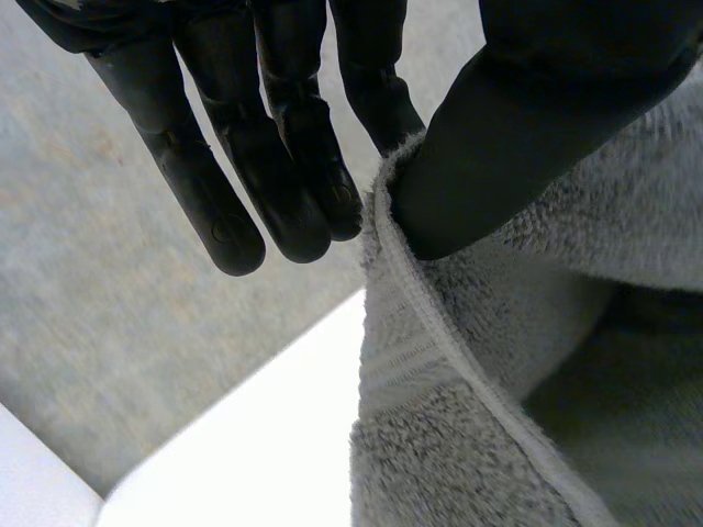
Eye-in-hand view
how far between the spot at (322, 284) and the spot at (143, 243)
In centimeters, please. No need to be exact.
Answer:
Roughly 28 cm.
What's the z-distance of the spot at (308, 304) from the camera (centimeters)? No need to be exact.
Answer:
Maybe 73 cm.
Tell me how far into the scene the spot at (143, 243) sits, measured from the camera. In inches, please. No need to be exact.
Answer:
Depth: 25 in.
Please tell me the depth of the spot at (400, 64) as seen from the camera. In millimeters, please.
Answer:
Estimated at 748 mm.
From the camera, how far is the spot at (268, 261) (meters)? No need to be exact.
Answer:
It's roughly 0.70 m from the lens.
